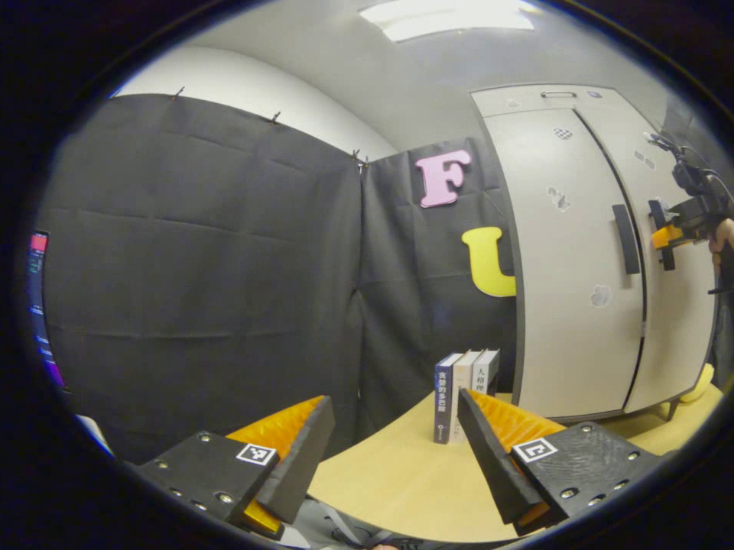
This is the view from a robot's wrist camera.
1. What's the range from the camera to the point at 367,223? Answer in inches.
53.2
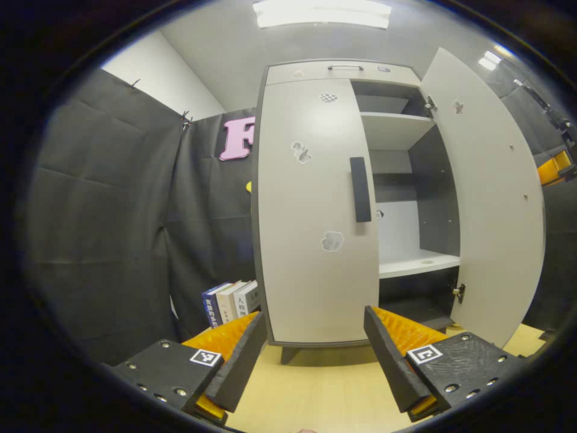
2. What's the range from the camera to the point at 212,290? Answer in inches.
22.4
